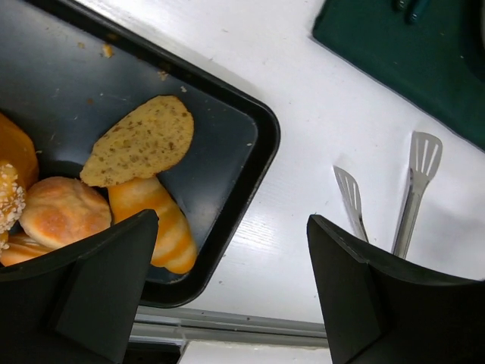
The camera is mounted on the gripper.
L/R offset to the large orange crusted loaf at (137, 195) from the tips? Report lengths in inches. Round it. Answer in JSON. Count right as positive.
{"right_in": -3}

Nearer to the end effector: the black rectangular metal tray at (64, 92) or the seeded slice at (150, 139)? Answer in JSON.
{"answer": "seeded slice"}

Teleop check — nudging the hand 4 in forward, would it still be short of the large orange crusted loaf at (137, 195)? Answer in JSON.
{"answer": false}

